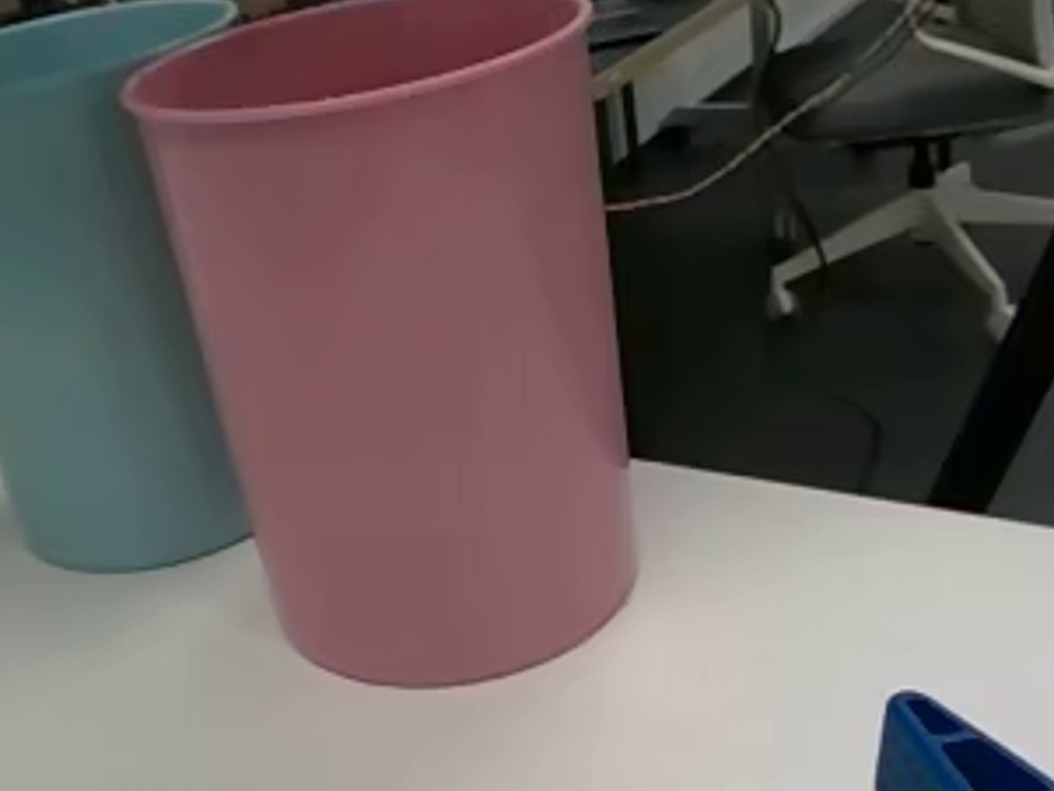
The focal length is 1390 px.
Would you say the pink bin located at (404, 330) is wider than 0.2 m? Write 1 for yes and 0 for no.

0

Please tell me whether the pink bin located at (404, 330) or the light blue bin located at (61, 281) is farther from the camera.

the light blue bin

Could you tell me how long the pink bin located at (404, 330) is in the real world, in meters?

0.263 m

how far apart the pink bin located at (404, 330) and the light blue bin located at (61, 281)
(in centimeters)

16.6 cm

